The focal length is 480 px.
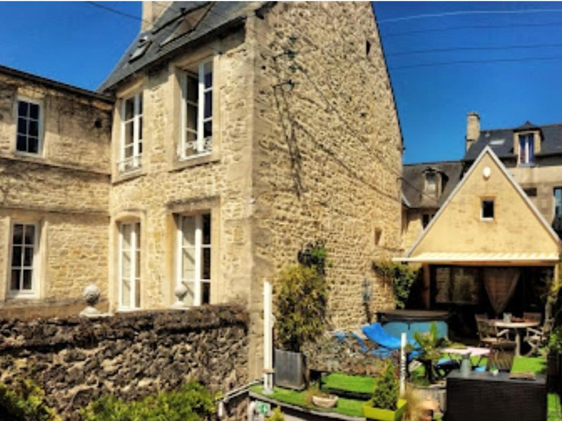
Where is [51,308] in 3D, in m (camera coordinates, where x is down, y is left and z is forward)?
(2.52, 5.92, 12.45)

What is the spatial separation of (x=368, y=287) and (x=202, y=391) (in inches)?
308

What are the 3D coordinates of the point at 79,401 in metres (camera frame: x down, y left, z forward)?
(2.84, 2.99, 7.17)

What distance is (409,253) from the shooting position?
1741 cm

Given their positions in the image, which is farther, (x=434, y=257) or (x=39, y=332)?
(x=434, y=257)

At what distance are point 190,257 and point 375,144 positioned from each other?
26.6ft

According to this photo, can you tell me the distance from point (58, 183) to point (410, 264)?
12496 millimetres

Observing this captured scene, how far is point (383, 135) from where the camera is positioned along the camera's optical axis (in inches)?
680

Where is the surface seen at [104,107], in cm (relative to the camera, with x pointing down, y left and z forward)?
(-302, 517, 1413)

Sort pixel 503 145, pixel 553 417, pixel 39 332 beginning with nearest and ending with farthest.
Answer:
pixel 39 332
pixel 553 417
pixel 503 145

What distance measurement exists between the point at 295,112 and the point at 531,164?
59.5 ft

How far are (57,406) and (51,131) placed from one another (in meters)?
8.31

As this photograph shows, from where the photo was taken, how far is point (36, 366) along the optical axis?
670 cm

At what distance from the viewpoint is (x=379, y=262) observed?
16.1 metres

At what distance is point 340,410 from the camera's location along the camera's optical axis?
26.9 feet

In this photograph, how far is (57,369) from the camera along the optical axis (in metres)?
6.94

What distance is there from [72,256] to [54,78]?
4.82 m

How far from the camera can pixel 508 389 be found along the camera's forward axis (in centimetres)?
745

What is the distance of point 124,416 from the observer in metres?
6.91

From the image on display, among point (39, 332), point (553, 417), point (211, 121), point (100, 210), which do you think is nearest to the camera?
point (39, 332)

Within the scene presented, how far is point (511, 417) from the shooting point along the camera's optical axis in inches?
290

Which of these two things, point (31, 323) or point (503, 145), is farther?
point (503, 145)

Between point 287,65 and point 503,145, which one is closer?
point 287,65
